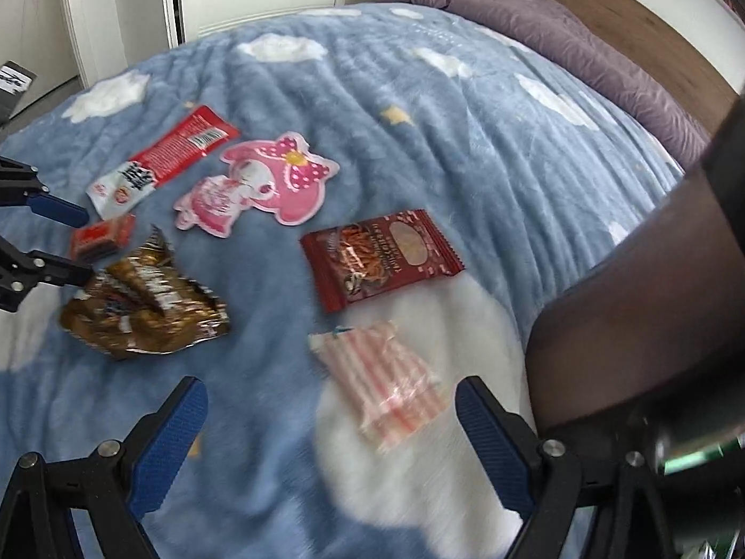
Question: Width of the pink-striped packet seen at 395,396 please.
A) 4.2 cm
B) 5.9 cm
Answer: A) 4.2 cm

